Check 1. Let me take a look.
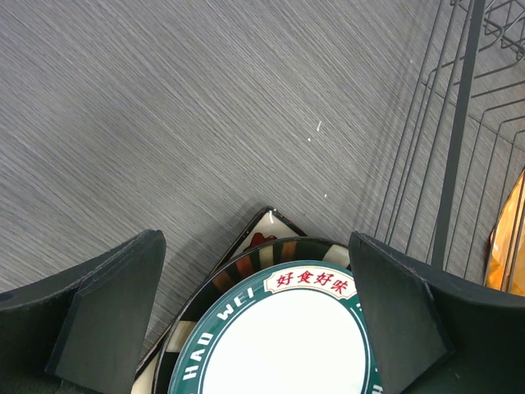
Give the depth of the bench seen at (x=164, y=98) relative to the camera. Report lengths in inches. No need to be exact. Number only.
10
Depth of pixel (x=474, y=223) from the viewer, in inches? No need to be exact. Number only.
15
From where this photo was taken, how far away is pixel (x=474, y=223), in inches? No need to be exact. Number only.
15
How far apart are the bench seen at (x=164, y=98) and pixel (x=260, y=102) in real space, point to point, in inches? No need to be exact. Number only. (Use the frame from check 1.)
3
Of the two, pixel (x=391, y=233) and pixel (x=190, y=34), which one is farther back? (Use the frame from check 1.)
pixel (x=391, y=233)
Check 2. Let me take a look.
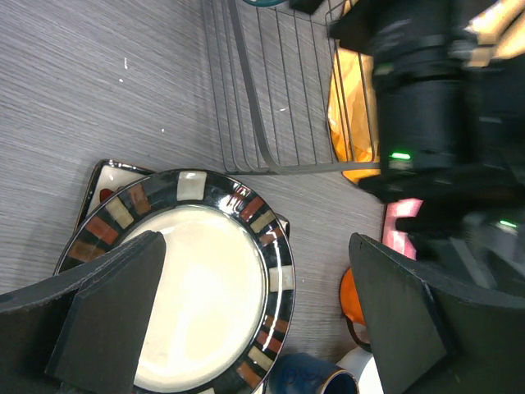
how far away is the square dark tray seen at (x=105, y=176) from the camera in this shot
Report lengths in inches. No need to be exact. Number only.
10
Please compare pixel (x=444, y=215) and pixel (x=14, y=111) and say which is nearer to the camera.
pixel (x=444, y=215)
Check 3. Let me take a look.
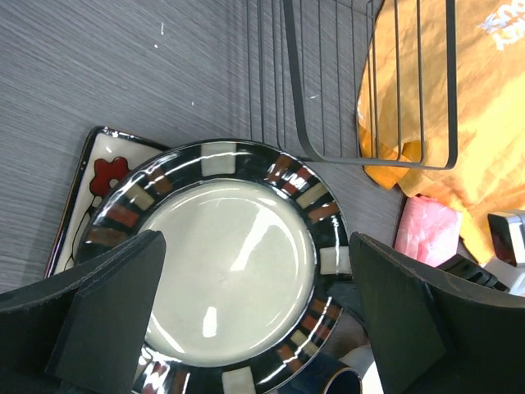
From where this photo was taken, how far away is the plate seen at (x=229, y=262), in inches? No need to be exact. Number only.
11
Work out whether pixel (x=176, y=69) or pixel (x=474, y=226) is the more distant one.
pixel (x=474, y=226)
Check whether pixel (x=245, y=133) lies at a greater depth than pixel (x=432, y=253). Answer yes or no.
no
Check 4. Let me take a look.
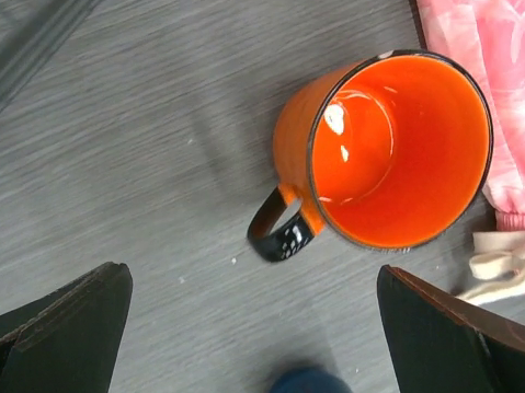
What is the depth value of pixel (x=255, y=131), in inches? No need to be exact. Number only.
10
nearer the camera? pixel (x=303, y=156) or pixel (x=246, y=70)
pixel (x=303, y=156)
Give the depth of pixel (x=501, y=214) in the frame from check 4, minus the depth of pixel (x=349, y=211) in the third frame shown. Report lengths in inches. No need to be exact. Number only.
-6
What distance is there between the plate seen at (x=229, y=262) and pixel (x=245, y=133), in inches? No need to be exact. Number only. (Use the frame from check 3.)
5
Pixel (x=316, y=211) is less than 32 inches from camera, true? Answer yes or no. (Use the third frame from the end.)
yes
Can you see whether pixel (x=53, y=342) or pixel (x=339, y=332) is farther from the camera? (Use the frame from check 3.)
pixel (x=339, y=332)
